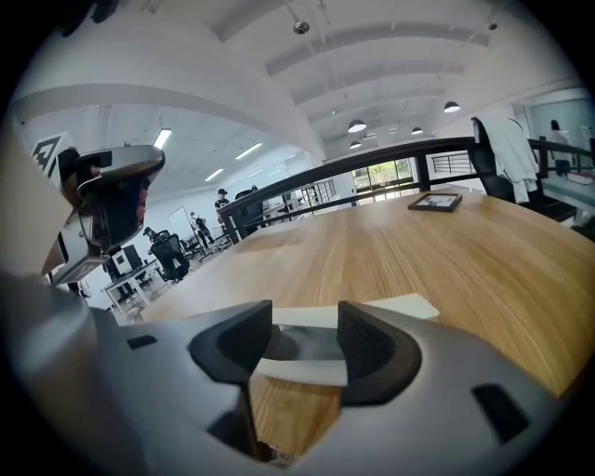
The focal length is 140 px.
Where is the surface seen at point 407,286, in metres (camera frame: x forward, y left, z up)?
(0.156, -0.148, -0.073)

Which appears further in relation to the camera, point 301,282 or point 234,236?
point 234,236

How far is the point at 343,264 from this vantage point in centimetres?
26.5

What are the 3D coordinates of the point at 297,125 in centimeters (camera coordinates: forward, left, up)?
(306.7, 5.7, 273.4)

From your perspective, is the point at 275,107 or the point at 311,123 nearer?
the point at 275,107

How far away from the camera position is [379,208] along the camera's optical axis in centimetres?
51.7

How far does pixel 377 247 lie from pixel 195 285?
526mm

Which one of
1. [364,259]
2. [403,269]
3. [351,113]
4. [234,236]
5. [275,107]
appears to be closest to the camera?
[403,269]

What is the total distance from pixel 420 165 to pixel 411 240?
66.0cm

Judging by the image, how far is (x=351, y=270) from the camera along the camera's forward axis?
0.784 feet

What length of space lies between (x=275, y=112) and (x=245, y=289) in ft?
9.968

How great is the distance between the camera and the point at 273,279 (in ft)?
0.965

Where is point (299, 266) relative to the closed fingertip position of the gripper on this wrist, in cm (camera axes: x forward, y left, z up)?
(20.8, -0.8, -2.3)

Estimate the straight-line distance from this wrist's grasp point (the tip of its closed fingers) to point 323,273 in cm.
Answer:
16.2

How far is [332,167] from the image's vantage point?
28.90 inches

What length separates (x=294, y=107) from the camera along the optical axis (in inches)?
116.21

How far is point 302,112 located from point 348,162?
14.094 ft

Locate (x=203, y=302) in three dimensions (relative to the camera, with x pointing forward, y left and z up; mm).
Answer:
(273, 227, -164)

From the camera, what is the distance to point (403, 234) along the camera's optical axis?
0.918ft

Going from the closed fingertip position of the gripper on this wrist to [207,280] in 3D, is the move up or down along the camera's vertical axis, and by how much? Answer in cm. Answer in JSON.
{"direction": "down", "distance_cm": 9.8}

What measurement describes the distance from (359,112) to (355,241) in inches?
219.52

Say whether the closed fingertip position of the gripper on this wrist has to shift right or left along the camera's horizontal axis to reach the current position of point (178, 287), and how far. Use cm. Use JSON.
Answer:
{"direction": "left", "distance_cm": 42.6}

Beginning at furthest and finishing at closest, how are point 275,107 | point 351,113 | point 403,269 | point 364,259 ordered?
1. point 351,113
2. point 275,107
3. point 364,259
4. point 403,269

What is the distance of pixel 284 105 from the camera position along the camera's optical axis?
2.452 metres

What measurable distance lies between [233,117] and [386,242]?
208.6 cm

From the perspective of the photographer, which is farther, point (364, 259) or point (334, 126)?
point (334, 126)

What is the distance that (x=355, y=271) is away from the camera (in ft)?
0.764
